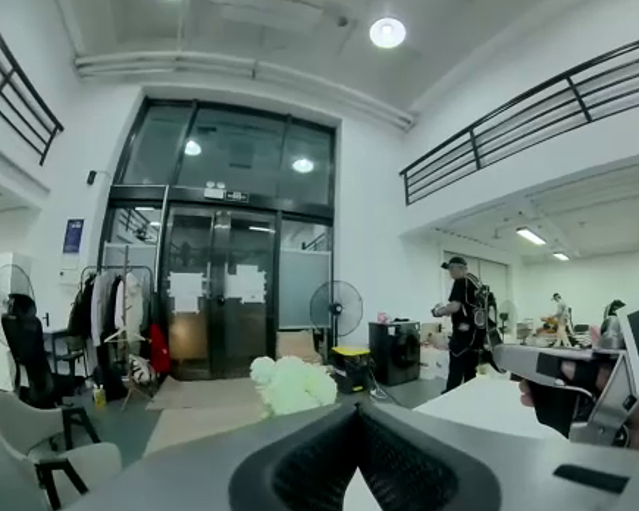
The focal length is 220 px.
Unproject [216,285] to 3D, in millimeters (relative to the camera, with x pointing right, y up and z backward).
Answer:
(-1524, -408, -3204)

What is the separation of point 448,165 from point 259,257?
3.442 metres

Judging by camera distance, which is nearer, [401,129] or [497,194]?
[497,194]

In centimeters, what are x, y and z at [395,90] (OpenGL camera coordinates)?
(136.7, 333.6, -386.3)

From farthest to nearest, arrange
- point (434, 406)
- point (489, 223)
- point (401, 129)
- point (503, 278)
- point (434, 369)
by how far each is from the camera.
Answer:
point (503, 278), point (401, 129), point (489, 223), point (434, 369), point (434, 406)

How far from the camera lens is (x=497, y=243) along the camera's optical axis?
4.697 meters

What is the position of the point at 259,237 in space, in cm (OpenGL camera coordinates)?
(-94.4, 29.7, -354.7)

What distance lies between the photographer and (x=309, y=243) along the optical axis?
3.862 meters

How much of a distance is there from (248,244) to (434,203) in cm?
302.5

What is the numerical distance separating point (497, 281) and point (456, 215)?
160.79 inches

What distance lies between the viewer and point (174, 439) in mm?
1367

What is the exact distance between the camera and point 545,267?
4386 millimetres

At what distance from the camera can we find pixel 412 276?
13.499ft

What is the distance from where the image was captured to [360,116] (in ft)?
14.441

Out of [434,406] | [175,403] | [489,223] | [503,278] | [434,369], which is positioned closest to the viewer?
[434,406]

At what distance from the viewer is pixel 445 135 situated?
11.254 feet

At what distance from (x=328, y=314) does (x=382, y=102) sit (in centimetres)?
435.4

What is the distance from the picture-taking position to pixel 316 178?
13.850 feet

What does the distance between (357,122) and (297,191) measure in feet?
6.504

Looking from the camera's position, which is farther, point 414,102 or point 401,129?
point 401,129

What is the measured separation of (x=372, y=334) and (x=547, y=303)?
18.123 ft

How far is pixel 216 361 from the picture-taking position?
2977mm

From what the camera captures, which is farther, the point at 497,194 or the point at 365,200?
the point at 365,200
